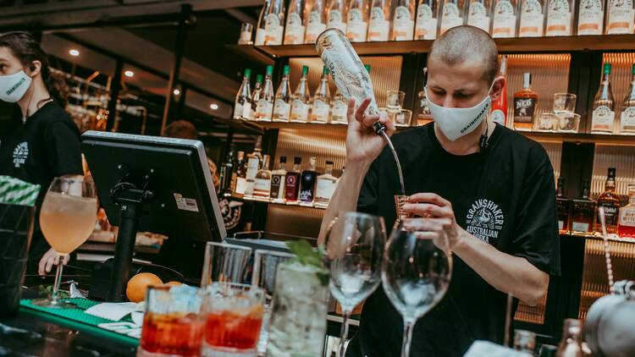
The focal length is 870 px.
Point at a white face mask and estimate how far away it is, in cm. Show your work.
Pixel: (459, 117)
Edges: (434, 121), (488, 111)
Size in the image = √((488 − 434)² + (121 − 111)²) = 55 px
Real size ≈ 13.2 cm
Depth = focal length × real size / size in the image = 870 × 13.2 / 55 = 208.8 cm
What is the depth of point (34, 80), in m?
2.862
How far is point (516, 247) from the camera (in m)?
2.035
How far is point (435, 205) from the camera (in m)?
1.676
